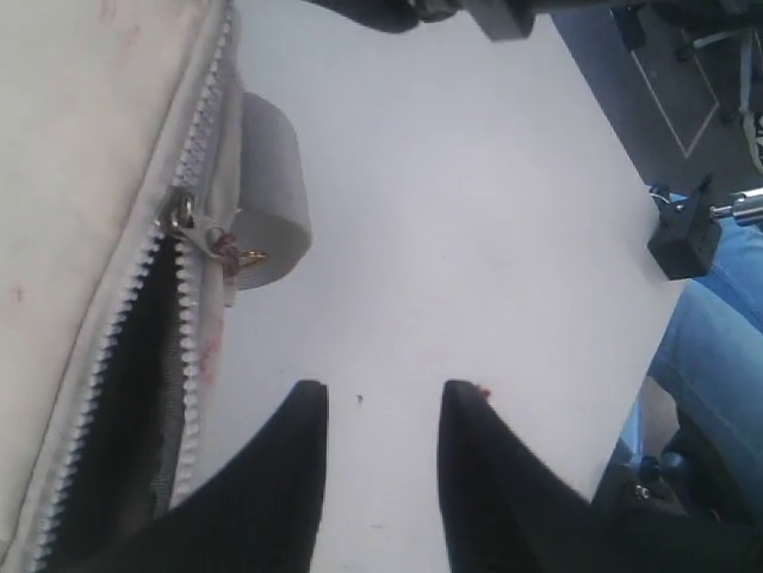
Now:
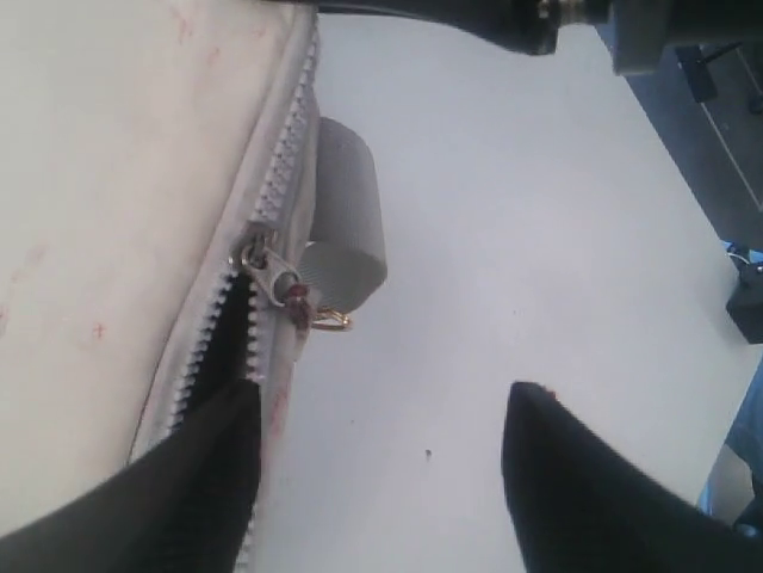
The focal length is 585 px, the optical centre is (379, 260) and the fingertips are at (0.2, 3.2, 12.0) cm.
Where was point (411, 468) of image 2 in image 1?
[343, 413]
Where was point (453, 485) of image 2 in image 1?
[385, 428]
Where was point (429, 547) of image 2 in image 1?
[363, 489]
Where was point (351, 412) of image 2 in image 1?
[280, 361]
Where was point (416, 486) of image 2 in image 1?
[348, 431]
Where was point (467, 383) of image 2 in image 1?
[398, 328]
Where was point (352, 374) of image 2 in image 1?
[280, 323]
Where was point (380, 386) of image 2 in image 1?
[309, 334]
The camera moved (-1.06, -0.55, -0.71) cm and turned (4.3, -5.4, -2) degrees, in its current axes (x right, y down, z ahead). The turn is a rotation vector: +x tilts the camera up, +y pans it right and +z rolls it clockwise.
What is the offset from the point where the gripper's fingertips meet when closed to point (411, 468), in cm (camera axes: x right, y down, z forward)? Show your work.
In image 1: (343, 413)
Lens distortion: small
Corrected for the turn = (343, 413) rotated by (-4.3, 5.4, 2) degrees = (392, 460)
Disparity in x = 392 − 411 = -19 px
Pixels from centre = 392 − 379 = 13 px
Depth = (focal length × move right − pixels from centre × move ahead) / disparity = (585 × (-1.06) − 13 × (-0.71)) / (-19) = (-620.1 − (-9.23)) / (-19) = -610.87 / (-19) = 32.2 cm
Right of the camera = (x − centre x) × depth / focal length = (411 − 379) × 32.2 / 585 = 1.8 cm
Down from the camera = (y − centre y) × depth / focal length = (468 − 260) × 32.2 / 585 = 11.4 cm
From the fingertips = (right, down, depth) − fingertips = (1.8, 11.4, 32.2) − (0.2, 3.2, 12.0) = (1.6, 8.2, 20.2) cm
Between the fingers? no
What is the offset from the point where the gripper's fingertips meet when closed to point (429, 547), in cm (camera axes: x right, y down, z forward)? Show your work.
In image 1: (363, 489)
Lens distortion: small
Corrected for the turn = (363, 489) rotated by (-4.3, 5.4, 2) degrees = (410, 542)
Disparity in x = 410 − 429 = -19 px
Pixels from centre = 410 − 379 = 31 px
Depth = (focal length × move right − pixels from centre × move ahead) / disparity = (585 × (-1.06) − 31 × (-0.71)) / (-19) = (-620.1 − (-22.01)) / (-19) = -598.09 / (-19) = 31.5 cm
Right of the camera ≈ 2.7 cm
Down from the camera ≈ 15.3 cm
From the fingertips = (right, down, depth) − fingertips = (2.7, 15.3, 31.5) − (0.2, 3.2, 12.0) = (2.5, 12.1, 19.5) cm
Between the fingers? no
